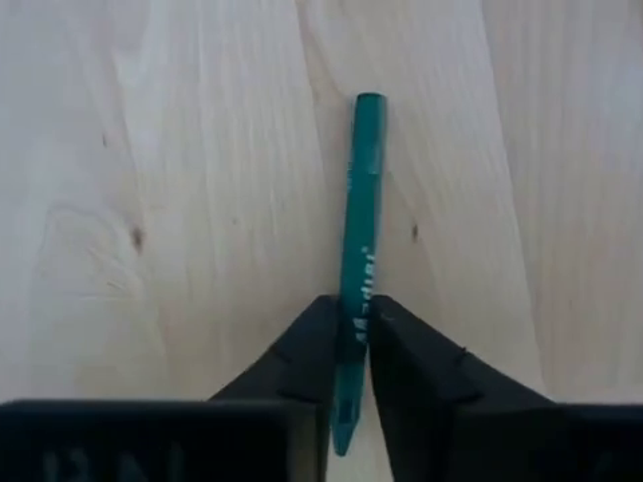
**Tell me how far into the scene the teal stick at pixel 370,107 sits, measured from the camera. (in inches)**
3.9 in

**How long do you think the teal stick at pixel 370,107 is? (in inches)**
3.3 in

